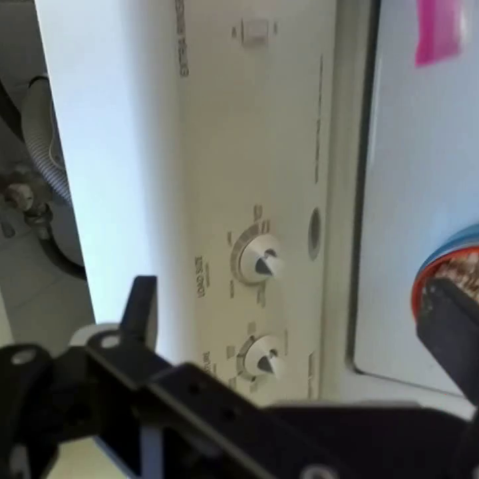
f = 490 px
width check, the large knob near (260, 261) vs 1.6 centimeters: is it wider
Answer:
yes
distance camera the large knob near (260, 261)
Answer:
roughly 14.7 inches
